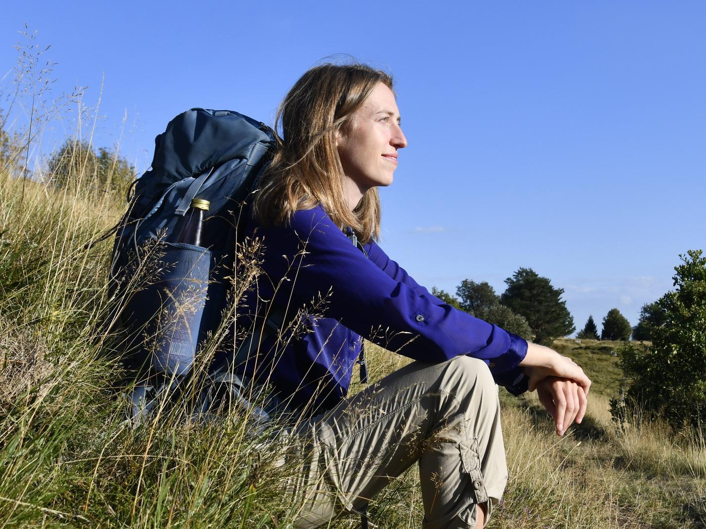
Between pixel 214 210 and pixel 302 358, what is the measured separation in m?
0.54

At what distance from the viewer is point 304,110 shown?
101 inches

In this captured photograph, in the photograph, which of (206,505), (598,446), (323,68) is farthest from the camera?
(598,446)

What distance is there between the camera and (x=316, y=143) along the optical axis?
2.48 metres

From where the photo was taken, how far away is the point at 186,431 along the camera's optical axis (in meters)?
2.01

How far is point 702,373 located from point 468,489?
1813cm

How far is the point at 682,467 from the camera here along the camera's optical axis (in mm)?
6408

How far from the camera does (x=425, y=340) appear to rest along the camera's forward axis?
6.95ft

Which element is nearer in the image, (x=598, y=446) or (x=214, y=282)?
(x=214, y=282)

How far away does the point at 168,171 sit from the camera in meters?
2.44

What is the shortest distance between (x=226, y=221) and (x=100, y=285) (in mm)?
1018

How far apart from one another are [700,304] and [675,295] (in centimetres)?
71

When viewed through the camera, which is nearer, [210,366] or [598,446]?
[210,366]

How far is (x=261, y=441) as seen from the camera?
2143 mm

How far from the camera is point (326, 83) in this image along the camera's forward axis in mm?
2581

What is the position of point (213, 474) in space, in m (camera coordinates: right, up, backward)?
(-0.32, -0.50, -1.87)

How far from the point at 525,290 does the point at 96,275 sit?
38399 millimetres

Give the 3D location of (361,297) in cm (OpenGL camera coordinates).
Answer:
(3, -9, -213)

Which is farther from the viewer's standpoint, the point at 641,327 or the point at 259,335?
the point at 641,327

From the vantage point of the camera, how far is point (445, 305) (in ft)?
7.15

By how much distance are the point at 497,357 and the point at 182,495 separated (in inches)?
37.3

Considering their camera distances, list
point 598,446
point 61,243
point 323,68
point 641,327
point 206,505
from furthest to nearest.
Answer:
point 641,327, point 598,446, point 61,243, point 323,68, point 206,505

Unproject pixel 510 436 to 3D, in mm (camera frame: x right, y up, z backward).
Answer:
(1294, -1395, -5924)
